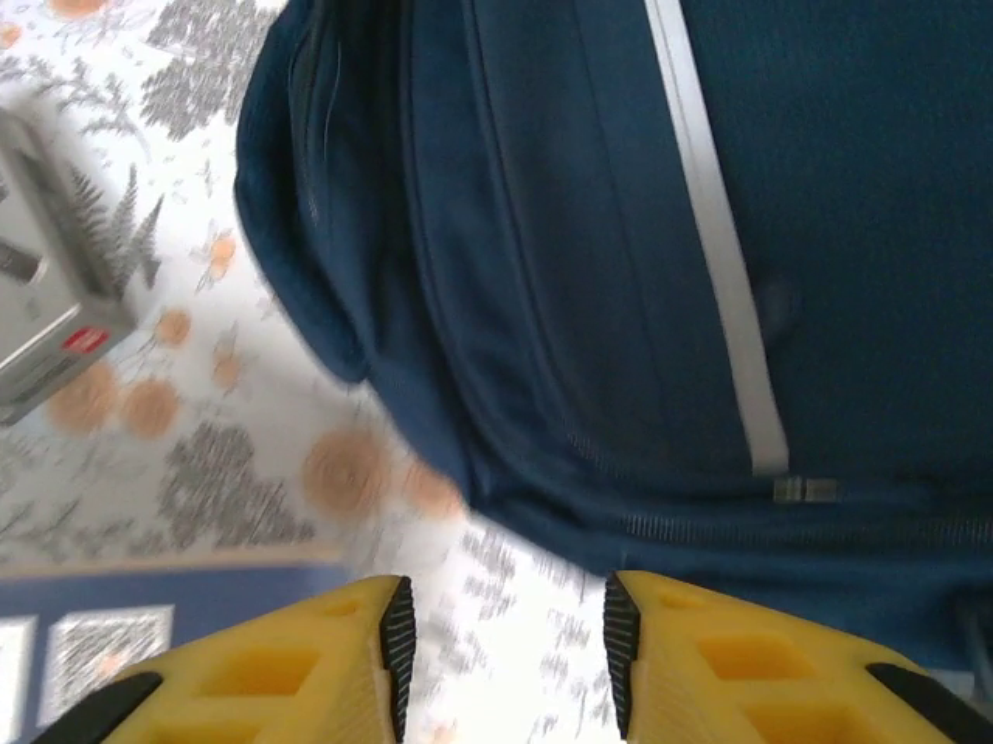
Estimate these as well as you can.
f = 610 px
Please report the up or down distance, in the wrist camera image, between the gripper's pointing line and the student bag located at (529, 231). I need it in cm.
up by 3
How far past the fingertips, in the pointing direction, is the student bag located at (529, 231) in cm? Number only.
11
